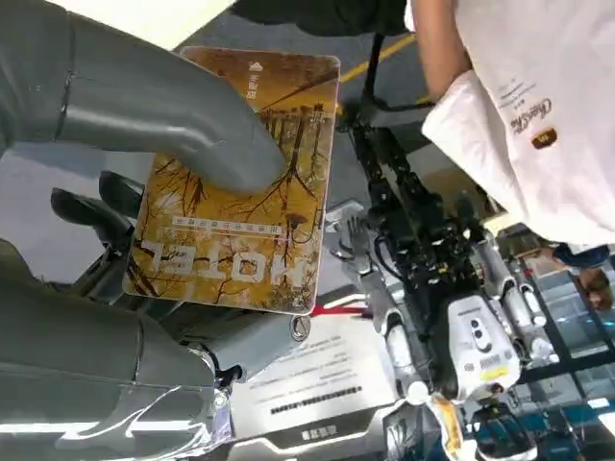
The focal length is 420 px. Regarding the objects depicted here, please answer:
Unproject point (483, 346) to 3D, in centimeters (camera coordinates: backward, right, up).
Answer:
(-169.1, 69.2, -45.8)

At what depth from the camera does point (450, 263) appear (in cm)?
194.5

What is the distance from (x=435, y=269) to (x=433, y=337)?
304 mm

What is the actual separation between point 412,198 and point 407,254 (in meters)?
0.273

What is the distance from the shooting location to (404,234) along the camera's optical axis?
196.5 cm

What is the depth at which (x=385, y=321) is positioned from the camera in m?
1.785

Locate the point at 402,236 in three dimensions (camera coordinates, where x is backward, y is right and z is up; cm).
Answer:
(-196.3, 43.2, -3.0)

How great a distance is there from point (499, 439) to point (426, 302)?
0.594 m

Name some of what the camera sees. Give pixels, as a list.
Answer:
- white shirt (557, 115)
- card (234, 217)

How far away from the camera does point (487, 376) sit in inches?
65.62

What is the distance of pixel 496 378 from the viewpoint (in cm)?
167.5

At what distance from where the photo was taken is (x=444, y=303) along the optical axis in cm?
179.5

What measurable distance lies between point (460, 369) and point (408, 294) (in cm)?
38.0

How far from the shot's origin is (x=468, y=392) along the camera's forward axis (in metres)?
1.664

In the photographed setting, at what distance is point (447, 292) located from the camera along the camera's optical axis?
188.5 centimetres
